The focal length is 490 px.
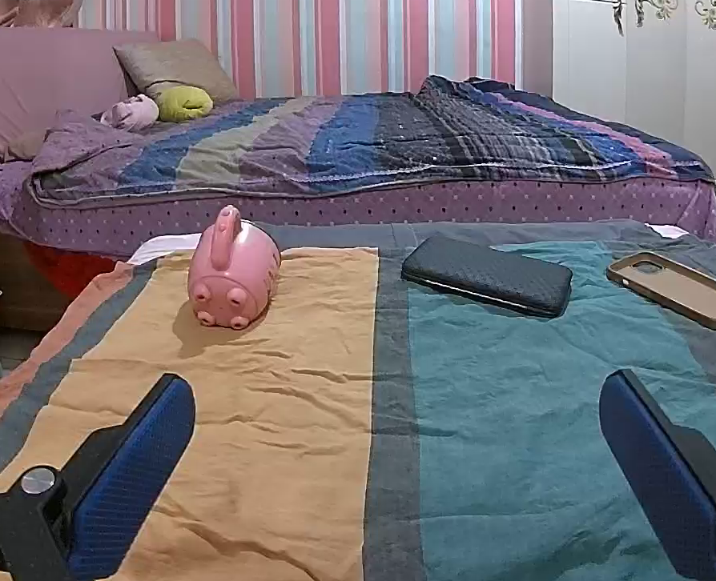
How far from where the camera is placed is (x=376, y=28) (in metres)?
2.582

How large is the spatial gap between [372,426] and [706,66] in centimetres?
274.0

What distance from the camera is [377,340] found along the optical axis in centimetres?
38.2

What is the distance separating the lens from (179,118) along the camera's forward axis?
1.809 meters

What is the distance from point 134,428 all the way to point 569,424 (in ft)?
0.863

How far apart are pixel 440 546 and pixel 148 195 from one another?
3.320ft

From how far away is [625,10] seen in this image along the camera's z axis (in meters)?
1.882

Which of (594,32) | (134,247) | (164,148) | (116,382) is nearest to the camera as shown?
(116,382)

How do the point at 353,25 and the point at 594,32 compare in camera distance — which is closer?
the point at 594,32

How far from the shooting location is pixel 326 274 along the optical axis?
1.554 feet

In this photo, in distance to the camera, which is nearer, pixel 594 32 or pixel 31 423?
pixel 31 423

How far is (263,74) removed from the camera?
8.973ft

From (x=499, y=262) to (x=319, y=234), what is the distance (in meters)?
0.216

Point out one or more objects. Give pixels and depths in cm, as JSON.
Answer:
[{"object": "pink piggy bank", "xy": [235, 279], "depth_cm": 38.5}, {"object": "striped quilt", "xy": [363, 155], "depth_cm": 103.7}, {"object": "black wallet case", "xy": [487, 275], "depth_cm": 43.8}, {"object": "tan phone case", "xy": [679, 289], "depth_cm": 40.6}, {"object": "striped cloth", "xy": [251, 451], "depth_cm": 27.3}]

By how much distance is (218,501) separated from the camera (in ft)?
0.766

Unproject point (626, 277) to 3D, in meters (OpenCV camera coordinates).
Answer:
(0.258, -0.008, 0.428)

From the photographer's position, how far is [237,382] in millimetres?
333

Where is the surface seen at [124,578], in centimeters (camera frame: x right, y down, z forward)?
(-11.0, 13.6, 18.4)
